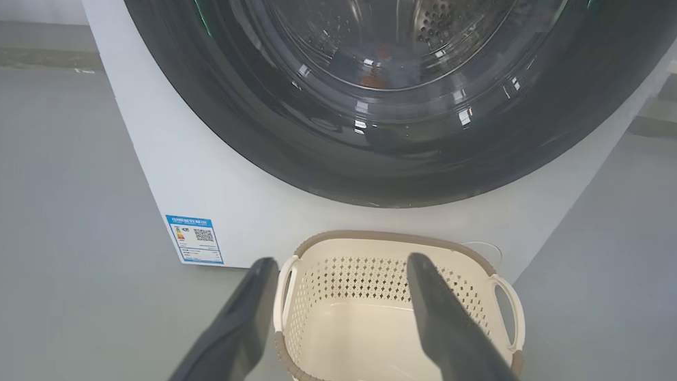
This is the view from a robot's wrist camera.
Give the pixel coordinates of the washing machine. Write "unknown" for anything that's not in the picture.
179,162
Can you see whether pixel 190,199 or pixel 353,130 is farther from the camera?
Pixel 190,199.
